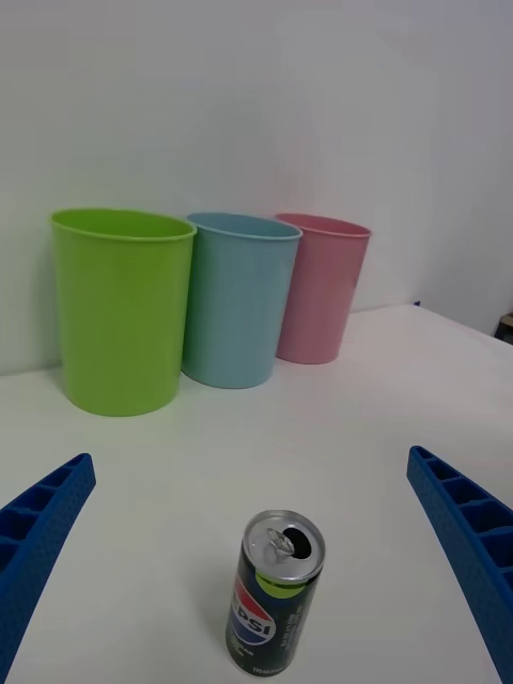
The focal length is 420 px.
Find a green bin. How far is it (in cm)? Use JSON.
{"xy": [118, 309], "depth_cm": 45.4}
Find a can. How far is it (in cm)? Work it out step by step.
Position in the image: (275, 591)
Edge pixels: (233, 586), (311, 600)
Size in pixels = sqrt((311 - 233)^2 + (600 - 586)^2) = 79 px
Real size ≈ 5.0 cm
Depth = focal length * real size / size in pixels = 420 * 5.0 / 79 = 26.6 cm
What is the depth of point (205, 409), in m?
0.56
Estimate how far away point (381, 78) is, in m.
0.72
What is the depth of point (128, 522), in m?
0.38
